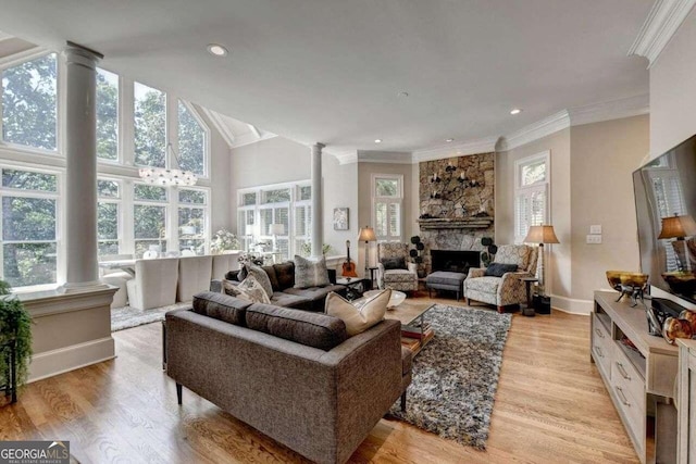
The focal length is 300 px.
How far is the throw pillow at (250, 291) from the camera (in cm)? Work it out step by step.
Edges: (224, 285), (270, 299)
Physical size ≈ 41.2 cm
Size in pixels = √((270 − 224)² + (299 − 285)²) = 48 px
Depth = focal length × physical size / size in pixels = 300 × 41.2 / 48 = 257.5 cm
